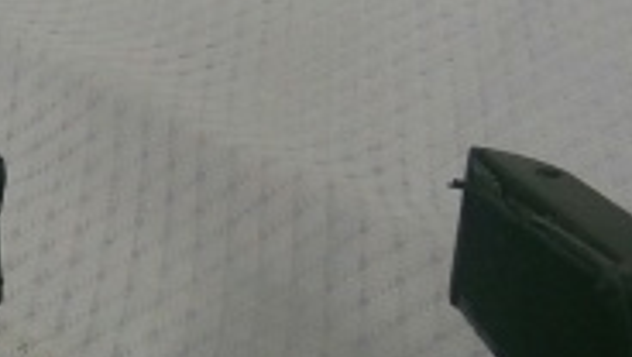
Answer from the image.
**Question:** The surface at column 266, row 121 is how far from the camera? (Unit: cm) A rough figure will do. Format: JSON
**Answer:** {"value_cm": 17}

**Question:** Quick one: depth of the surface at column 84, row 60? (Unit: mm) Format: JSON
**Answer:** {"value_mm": 177}

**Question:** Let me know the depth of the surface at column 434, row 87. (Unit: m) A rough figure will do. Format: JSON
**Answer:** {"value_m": 0.18}

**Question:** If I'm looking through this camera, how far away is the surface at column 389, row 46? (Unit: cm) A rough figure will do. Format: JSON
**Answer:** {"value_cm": 19}

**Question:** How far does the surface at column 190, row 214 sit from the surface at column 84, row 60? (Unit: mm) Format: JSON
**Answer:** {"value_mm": 52}

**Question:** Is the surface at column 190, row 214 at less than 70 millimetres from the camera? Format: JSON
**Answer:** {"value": false}

